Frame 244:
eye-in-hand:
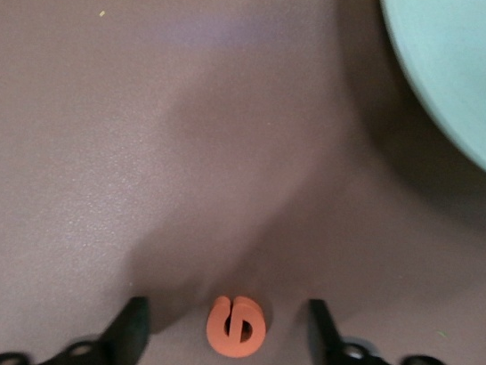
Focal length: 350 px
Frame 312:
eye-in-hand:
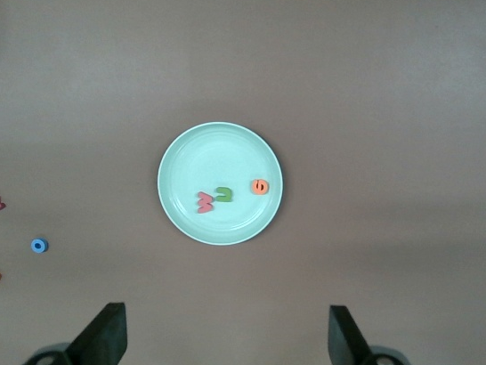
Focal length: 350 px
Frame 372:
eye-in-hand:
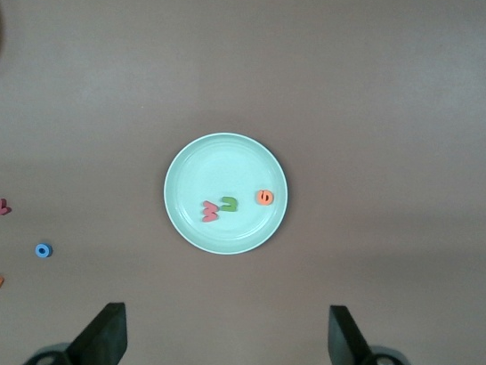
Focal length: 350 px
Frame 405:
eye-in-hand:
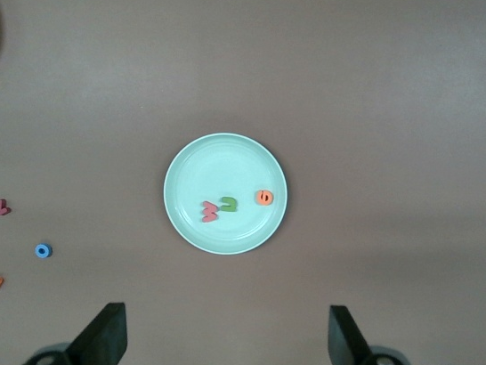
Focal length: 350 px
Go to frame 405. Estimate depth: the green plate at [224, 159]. roughly 564 mm
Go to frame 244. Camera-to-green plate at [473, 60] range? roughly 130 mm
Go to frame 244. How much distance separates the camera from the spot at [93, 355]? roughly 109 mm
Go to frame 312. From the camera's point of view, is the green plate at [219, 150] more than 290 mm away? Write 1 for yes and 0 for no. 1
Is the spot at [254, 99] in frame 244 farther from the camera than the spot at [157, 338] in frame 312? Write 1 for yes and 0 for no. 0
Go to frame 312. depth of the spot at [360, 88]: roughly 532 mm
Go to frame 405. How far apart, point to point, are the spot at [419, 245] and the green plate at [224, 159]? roughly 359 mm
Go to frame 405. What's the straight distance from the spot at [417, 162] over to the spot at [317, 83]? roughly 207 mm
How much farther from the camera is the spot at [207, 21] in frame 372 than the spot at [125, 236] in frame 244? 390 mm
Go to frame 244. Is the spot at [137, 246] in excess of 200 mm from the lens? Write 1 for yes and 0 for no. 0
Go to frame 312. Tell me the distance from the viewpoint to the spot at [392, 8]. roughly 509 mm
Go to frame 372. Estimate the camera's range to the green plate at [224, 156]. roughly 562 mm
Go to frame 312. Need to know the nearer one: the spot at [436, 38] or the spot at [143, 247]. the spot at [436, 38]
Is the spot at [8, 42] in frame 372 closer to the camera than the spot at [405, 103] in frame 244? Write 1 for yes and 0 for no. 0
